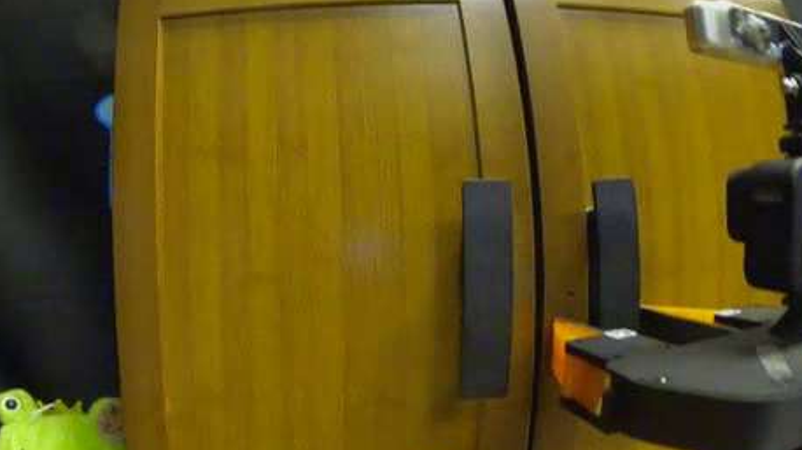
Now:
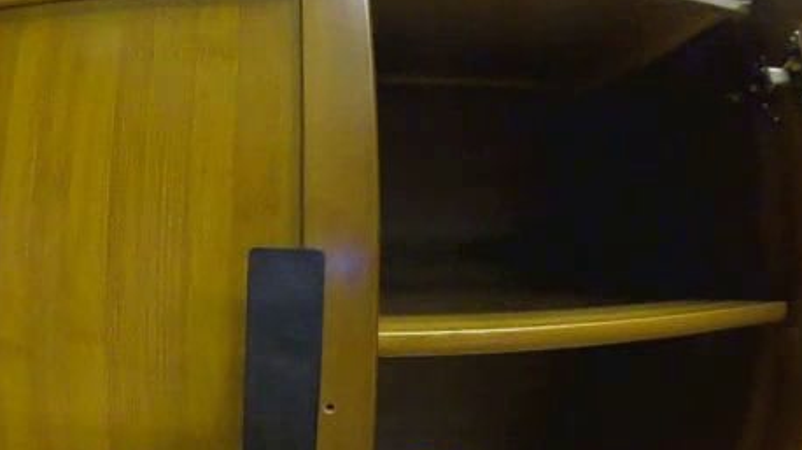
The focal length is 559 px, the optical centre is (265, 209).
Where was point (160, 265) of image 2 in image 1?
[383, 209]
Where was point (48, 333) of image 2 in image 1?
[295, 267]
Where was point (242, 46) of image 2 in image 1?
[424, 48]
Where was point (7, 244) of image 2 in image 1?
[258, 200]
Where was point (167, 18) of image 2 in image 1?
[367, 28]
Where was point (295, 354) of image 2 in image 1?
[497, 260]
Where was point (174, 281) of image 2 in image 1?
[394, 220]
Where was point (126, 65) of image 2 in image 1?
[342, 63]
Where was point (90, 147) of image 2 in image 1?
[322, 125]
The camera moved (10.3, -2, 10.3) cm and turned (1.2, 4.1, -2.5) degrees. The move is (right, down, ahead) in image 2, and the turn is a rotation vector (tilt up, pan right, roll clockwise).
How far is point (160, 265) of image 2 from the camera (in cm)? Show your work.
In image 1: (383, 209)
Lens distortion: small
Corrected for the turn = (383, 209) rotated by (-1.2, -4.1, 2.5) degrees = (341, 225)
Parallax in x = 341 - 160 = 181 px
Pixels from centre = 341 - 265 = 76 px
Depth = (focal length × move right - pixels from centre × move ahead) / parallax = (559 × 10.3 - 76 × 10.3) / 181 = (5757.7 - 782.8) / 181 = 4974.9 / 181 = 27.5 cm
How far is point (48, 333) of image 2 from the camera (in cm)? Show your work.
In image 1: (295, 267)
Lens distortion: too large to triangulate
Depth by eye ≈ 26.6 cm
